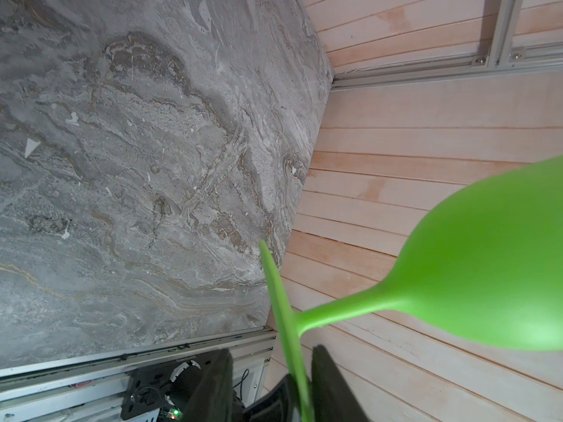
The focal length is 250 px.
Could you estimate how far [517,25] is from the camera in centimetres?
53.4

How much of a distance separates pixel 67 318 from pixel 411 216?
2.223ft

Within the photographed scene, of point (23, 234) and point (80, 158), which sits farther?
point (80, 158)

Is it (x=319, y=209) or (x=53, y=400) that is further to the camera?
(x=319, y=209)

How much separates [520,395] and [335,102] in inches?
30.24

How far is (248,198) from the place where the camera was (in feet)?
1.75

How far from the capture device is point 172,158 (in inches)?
14.90

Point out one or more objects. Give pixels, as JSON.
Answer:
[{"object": "glass bowl", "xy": [525, 264]}]

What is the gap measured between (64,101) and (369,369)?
2.362 feet

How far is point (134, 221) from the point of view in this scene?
0.35 meters

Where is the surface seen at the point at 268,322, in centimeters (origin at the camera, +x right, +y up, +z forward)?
(-3.9, -28.9, 69.8)

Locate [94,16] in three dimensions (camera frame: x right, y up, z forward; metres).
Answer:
(-0.208, 0.202, 0.277)

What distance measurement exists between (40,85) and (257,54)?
0.35 meters

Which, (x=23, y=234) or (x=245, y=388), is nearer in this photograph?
(x=23, y=234)

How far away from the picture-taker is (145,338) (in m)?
0.39

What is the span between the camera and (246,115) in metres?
0.49

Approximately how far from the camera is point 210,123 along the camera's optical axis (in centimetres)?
42.6

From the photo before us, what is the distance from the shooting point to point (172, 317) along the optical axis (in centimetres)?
42.5
